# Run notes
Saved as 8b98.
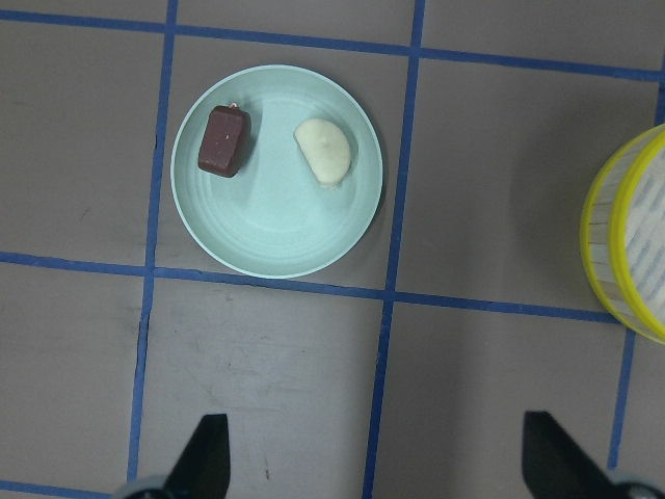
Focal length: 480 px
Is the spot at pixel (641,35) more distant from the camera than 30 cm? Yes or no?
Yes
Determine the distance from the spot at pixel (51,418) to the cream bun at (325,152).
38.7 cm
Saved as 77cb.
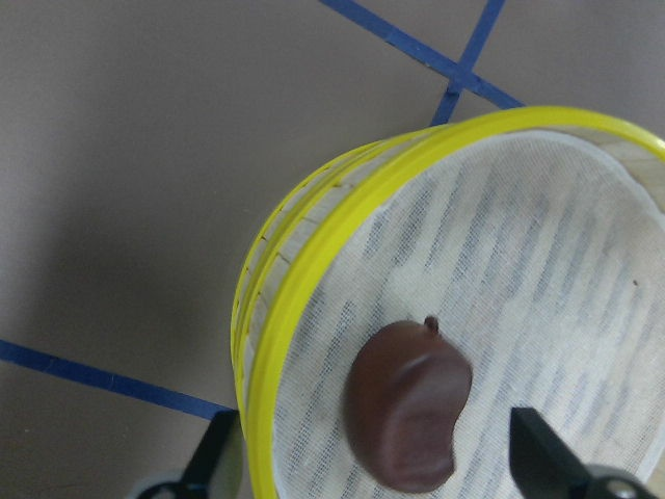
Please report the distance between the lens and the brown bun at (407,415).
16.7 cm
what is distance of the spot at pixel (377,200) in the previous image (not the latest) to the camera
45.2 cm
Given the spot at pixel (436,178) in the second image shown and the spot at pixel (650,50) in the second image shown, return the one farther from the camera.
The spot at pixel (650,50) in the second image shown
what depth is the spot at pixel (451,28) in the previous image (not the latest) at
46.9 cm
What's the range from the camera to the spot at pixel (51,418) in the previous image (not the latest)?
49.0 cm
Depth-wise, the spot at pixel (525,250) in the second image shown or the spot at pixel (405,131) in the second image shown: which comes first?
The spot at pixel (525,250) in the second image shown
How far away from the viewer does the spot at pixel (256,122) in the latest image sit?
26.0 cm
